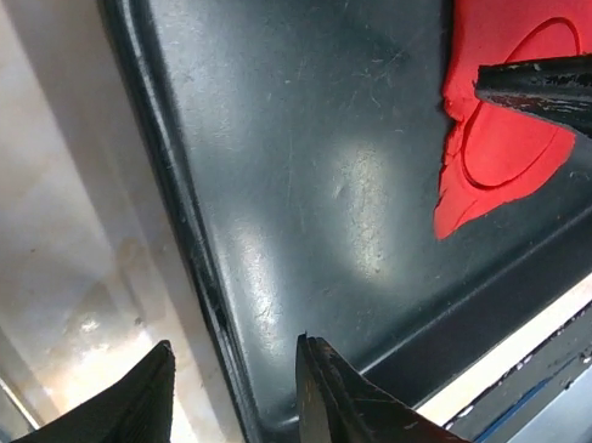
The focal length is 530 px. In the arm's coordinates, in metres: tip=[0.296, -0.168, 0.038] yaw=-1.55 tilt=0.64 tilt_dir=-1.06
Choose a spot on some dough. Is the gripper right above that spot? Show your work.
Dough: at (509, 125)
Spot straight below the gripper: (232, 339)
Gap right in the image ≈ 0.139 m
Gap up in the image ≈ 0.036 m
Image right, in the arm's axes = (cos(yaw), sin(yaw)) = (cos(-1.55), sin(-1.55)) = (0.021, -1.000)
Image up, in the arm's axes = (-sin(yaw), cos(yaw)) = (1.000, 0.021)
Move = gap right × image right + gap up × image up = 0.139 × (0.021, -1.000) + 0.036 × (1.000, 0.021) = (0.039, -0.138) m
New position = tip + move = (0.296, -0.168) + (0.039, -0.138) = (0.335, -0.306) m
Length of the move = √(0.039² + (-0.138)²) = 0.143 m
Lined up (within 0.02 m)? 0.143 ≥ 0.02, so no
